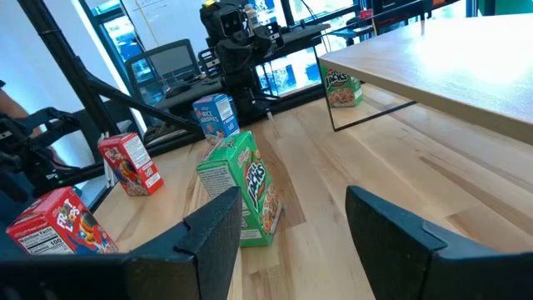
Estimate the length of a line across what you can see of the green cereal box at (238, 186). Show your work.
Actual size ≈ 13.1 cm
Edge pixels: (220, 143), (264, 245)
Apparent size = √((264 − 220)² + (245 − 143)²) = 111 px
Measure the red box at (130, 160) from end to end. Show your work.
Actual size ≈ 13.1 cm
Edge pixels: (114, 136), (151, 193)
Apparent size = √((151 − 114)² + (193 − 136)²) = 68 px
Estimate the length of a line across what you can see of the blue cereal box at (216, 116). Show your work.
Actual size ≈ 8.2 cm
Edge pixels: (200, 124), (233, 110)
Apparent size = √((233 − 200)² + (124 − 110)²) = 36 px
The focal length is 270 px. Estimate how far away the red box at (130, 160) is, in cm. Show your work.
Distance from the camera = focal length × actual size ÷ apparent size = 270 × 13.1 ÷ 68 = 52.0 cm
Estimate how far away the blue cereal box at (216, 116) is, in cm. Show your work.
Distance from the camera = focal length × actual size ÷ apparent size = 270 × 8.2 ÷ 36 = 61.5 cm
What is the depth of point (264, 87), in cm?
83.9
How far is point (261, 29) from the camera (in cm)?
52.2
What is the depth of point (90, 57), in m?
3.141
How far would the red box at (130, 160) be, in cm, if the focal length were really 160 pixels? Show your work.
Distance from the camera = focal length × actual size ÷ apparent size = 160 × 13.1 ÷ 68 = 30.8 cm
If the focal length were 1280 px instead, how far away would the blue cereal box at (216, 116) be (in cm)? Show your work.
Distance from the camera = focal length × actual size ÷ apparent size = 1280 × 8.2 ÷ 36 = 291.6 cm
